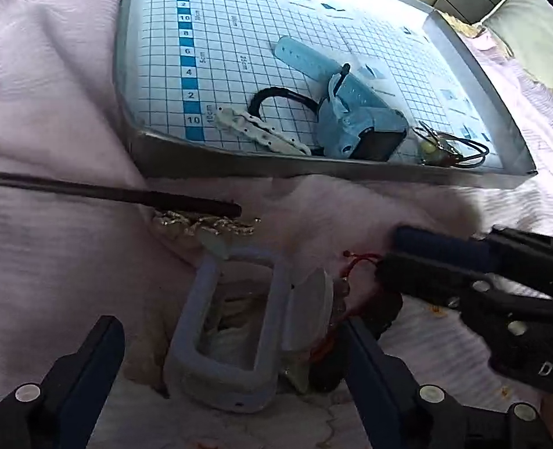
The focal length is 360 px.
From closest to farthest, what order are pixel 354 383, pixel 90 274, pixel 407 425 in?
pixel 407 425 → pixel 354 383 → pixel 90 274

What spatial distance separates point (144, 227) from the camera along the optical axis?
0.471 feet

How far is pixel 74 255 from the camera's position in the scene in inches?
4.76

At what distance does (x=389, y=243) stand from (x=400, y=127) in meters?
0.066

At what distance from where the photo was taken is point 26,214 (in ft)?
0.385

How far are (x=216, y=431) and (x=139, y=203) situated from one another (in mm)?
98

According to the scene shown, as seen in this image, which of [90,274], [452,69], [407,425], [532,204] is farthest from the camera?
[452,69]

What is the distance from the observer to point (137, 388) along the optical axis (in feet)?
0.359

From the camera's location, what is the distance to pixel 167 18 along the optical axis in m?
0.215

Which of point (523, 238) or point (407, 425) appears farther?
point (523, 238)

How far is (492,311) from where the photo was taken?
118 mm

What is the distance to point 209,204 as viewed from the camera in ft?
0.522

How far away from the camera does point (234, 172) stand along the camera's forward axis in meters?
0.171

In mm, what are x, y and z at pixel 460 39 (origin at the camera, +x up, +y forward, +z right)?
(213, 339, 225)

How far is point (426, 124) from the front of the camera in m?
0.270

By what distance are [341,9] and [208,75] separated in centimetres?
20.0

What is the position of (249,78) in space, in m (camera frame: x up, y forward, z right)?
(0.093, 0.215, -0.015)

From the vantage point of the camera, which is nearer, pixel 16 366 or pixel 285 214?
pixel 16 366

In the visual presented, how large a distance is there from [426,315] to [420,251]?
33mm

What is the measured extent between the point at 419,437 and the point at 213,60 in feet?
0.735

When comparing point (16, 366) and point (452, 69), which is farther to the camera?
point (452, 69)

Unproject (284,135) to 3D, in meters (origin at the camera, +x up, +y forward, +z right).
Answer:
(0.051, 0.200, 0.005)
